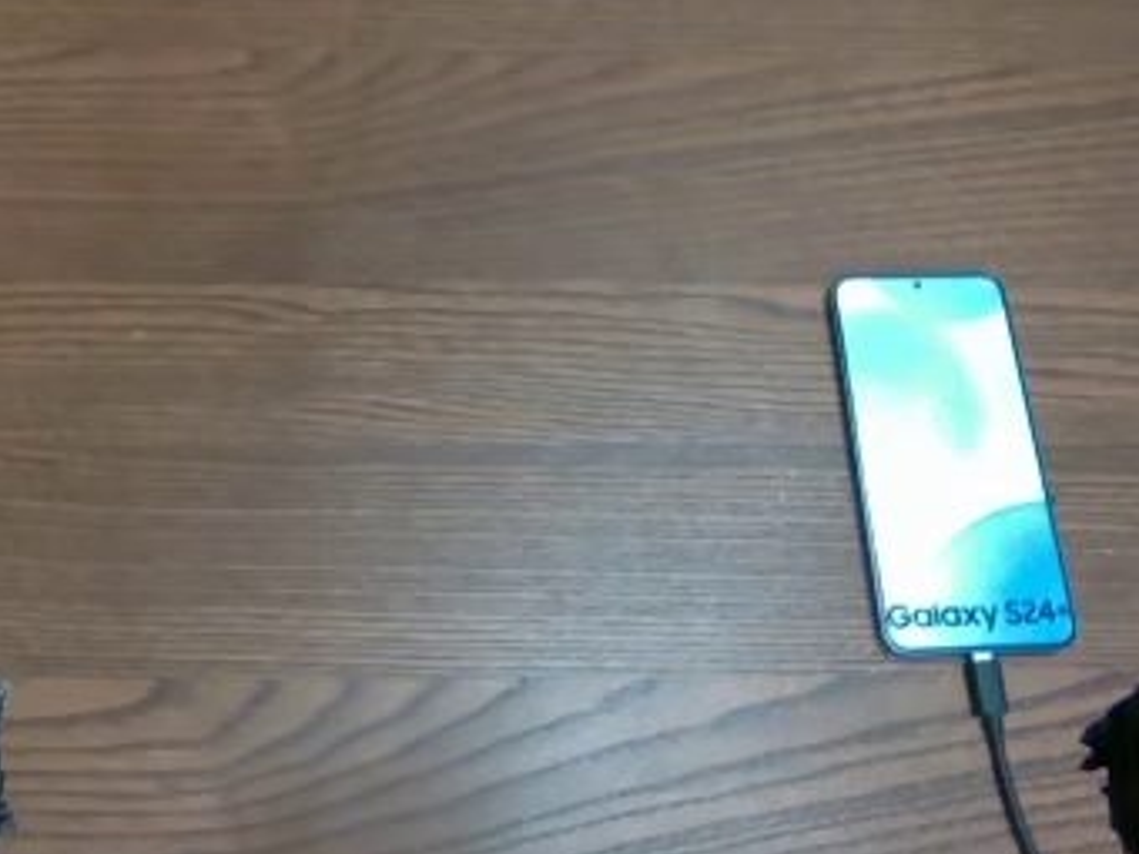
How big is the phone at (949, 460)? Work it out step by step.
Real size ≈ 15.7 cm
Endpoints: (919, 275), (982, 652)
Size in the image = sqrt((982 - 919)^2 + (652 - 275)^2) = 382 px
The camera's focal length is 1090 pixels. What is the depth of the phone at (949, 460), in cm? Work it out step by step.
Depth = focal length * real size / size in the image = 1090 * 15.7 / 382 = 44.8 cm
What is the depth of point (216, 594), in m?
0.416
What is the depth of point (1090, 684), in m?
0.417
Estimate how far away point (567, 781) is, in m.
0.395
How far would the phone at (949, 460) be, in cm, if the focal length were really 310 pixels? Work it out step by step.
Depth = focal length * real size / size in the image = 310 * 15.7 / 382 = 12.7 cm
